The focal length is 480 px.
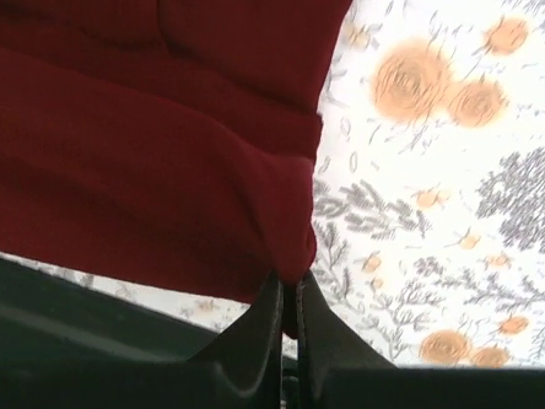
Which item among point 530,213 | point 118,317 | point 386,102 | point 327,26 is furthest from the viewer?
point 118,317

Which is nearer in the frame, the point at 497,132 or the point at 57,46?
the point at 57,46

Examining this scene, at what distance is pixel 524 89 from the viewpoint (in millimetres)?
269

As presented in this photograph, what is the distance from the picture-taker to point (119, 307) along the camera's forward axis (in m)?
0.374

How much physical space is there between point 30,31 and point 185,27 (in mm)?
78

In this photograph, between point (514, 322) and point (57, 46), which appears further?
point (514, 322)

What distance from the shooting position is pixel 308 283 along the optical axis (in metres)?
0.129

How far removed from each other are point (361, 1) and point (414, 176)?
0.110m

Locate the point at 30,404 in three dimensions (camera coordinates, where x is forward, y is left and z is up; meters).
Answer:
(0.033, 0.017, -0.014)

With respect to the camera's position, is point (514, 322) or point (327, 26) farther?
point (514, 322)

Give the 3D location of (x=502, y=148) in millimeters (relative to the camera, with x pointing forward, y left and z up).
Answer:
(288, -141, 35)

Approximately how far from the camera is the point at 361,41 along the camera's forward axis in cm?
26.3

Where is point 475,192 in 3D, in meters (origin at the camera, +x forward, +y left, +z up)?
(0.305, -0.131, 0.008)

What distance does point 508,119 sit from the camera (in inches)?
10.99

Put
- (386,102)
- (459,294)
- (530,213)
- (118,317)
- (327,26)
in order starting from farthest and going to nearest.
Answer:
(118,317), (459,294), (530,213), (386,102), (327,26)

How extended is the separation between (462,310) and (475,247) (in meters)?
0.059

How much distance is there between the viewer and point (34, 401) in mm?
33

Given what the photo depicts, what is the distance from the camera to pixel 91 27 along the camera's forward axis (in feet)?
0.810

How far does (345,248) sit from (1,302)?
0.267 m

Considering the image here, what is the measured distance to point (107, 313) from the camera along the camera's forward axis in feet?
1.236

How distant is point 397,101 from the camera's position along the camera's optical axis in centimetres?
27.8

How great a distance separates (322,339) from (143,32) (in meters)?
0.207

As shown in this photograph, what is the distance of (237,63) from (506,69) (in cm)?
14.9
